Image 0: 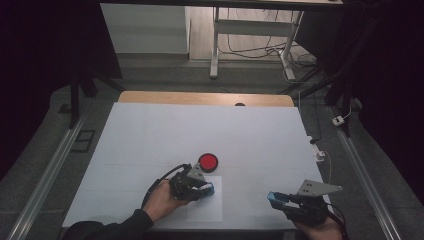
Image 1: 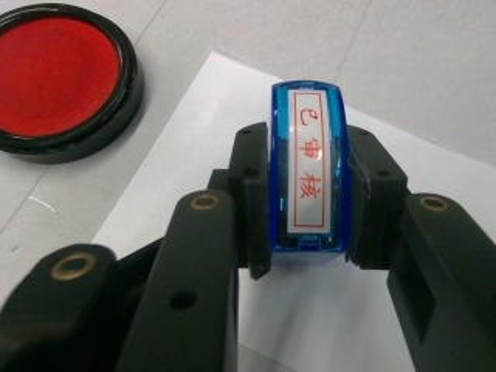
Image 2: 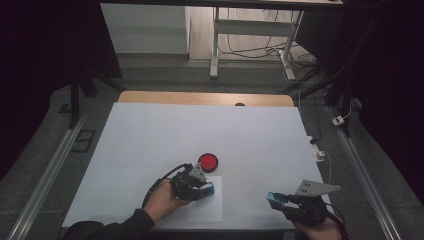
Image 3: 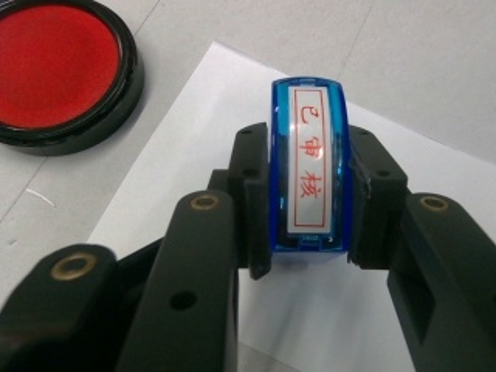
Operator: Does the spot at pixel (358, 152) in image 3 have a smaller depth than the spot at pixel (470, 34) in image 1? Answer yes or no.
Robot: yes
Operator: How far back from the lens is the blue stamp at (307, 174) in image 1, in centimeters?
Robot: 9.6 cm
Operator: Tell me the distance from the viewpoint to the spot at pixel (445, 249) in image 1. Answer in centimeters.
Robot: 6.1 cm
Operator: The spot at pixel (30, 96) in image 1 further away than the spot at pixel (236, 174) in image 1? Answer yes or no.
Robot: yes
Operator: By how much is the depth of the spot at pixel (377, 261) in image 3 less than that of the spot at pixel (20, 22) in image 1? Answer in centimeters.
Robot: 5.9 cm
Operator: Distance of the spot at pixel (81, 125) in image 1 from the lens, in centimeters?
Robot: 13.4 cm
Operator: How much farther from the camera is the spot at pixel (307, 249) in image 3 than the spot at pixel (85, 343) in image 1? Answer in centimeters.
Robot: 4.4 cm
